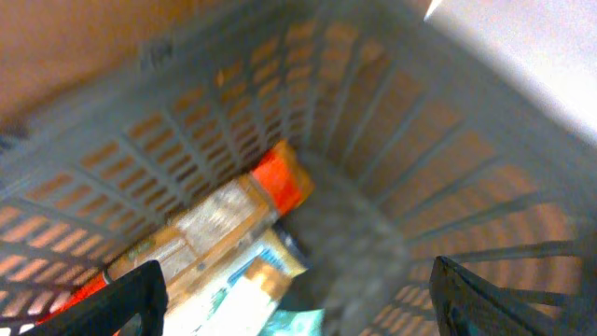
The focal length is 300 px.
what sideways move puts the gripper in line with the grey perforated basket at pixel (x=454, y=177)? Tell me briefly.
For the grey perforated basket at pixel (x=454, y=177): 13.6 cm right.
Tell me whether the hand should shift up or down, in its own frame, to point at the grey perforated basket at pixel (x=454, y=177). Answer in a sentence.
To aim directly at the grey perforated basket at pixel (x=454, y=177), the end effector must shift, in its own frame, down.
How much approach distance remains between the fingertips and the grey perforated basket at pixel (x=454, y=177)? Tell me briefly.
Still 16.3 cm.
